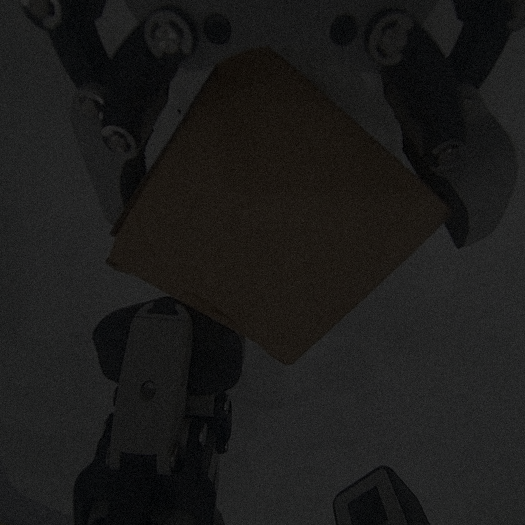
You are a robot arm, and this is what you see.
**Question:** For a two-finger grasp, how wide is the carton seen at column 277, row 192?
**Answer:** 8.1 cm

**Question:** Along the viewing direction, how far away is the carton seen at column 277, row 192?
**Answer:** 9.0 cm

